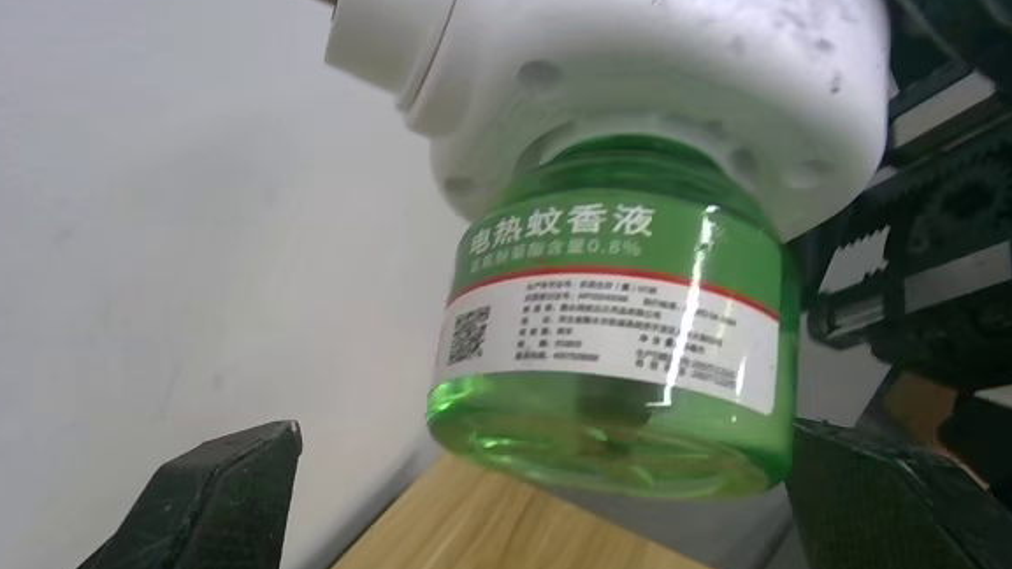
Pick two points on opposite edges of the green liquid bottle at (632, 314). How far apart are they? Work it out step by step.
Actual size: about 4.0 cm
Opposite edges: (453, 292), (796, 335)
Size in the image = sqrt((796 - 453)^2 + (335 - 292)^2) = 346 px
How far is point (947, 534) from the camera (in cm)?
6.6
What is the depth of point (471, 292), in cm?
7.9
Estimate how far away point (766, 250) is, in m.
0.077
